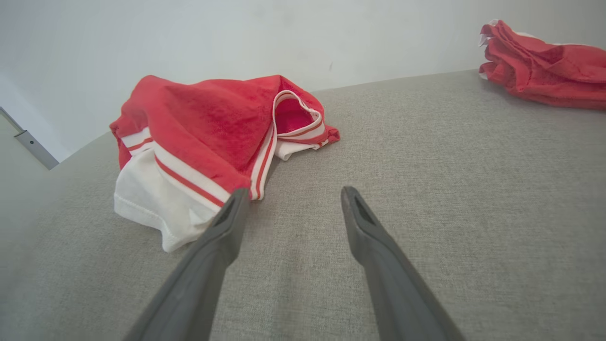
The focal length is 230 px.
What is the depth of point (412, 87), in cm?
31.7
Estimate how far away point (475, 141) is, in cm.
19.9
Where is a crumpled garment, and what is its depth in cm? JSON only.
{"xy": [203, 118], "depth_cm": 17.4}
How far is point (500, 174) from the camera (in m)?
0.167
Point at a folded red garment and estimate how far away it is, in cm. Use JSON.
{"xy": [544, 61], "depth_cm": 20.3}
